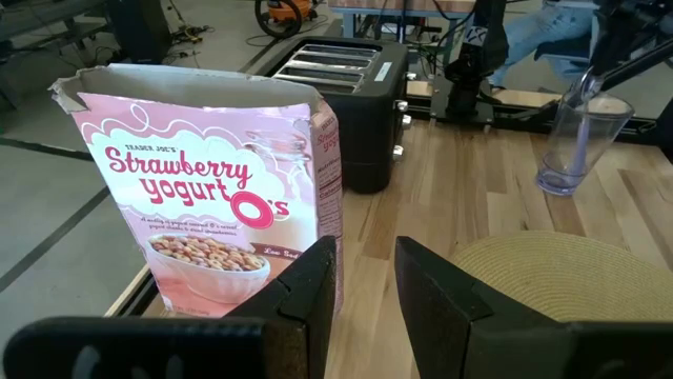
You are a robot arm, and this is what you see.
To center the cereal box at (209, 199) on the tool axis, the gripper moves 4.6in to the left and 1.8in down.
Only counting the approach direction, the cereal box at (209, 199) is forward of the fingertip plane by 6.5in.
